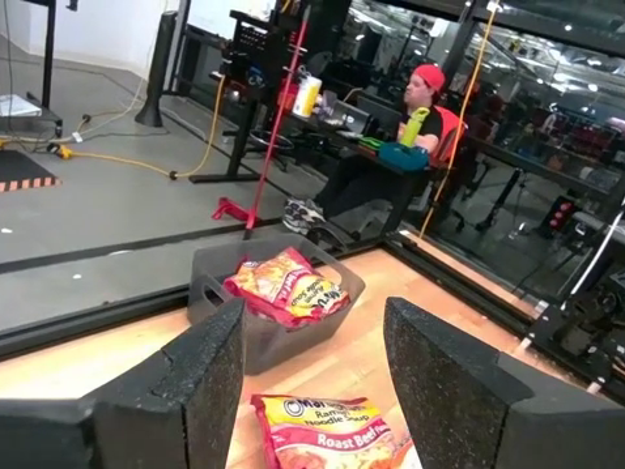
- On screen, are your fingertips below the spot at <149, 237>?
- yes
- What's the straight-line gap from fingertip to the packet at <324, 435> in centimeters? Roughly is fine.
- 30 cm
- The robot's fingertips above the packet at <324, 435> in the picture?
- yes
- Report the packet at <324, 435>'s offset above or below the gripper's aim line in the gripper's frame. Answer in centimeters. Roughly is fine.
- 23 cm down
